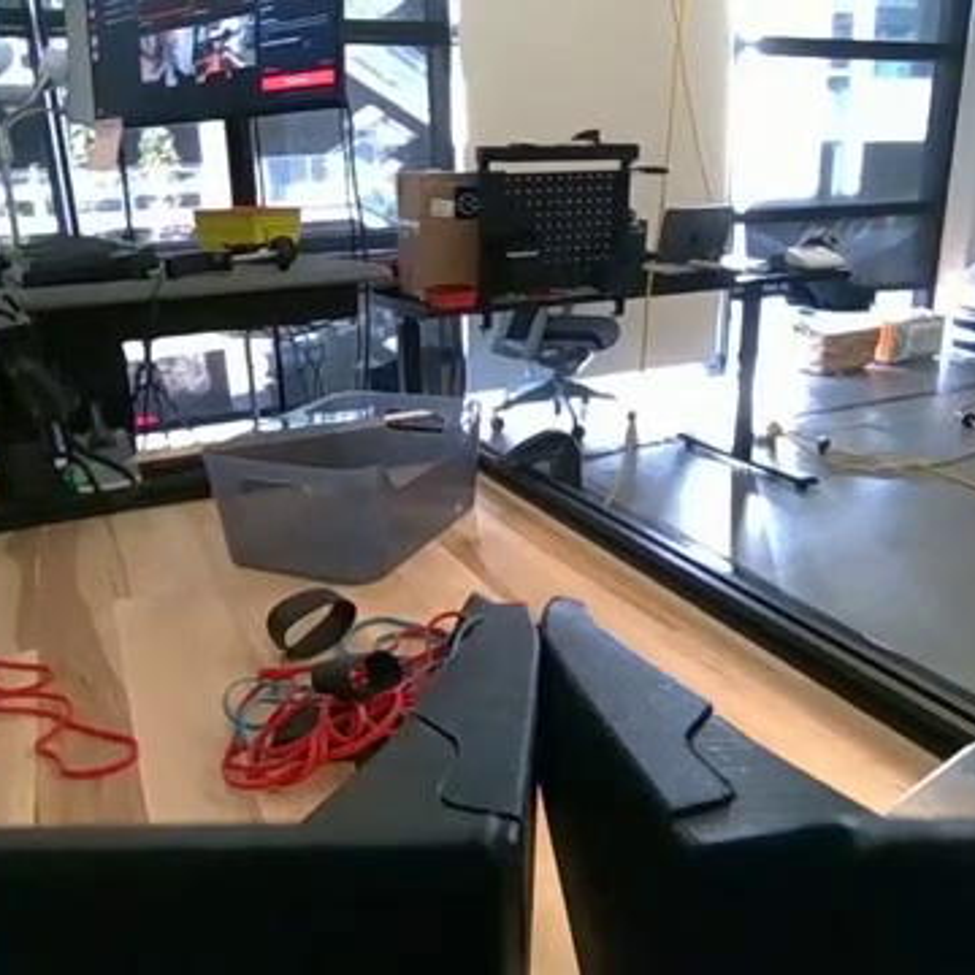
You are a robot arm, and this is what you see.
**Under 19 centimeters from my fingertips to the grey basket at (x=342, y=488)?**
No

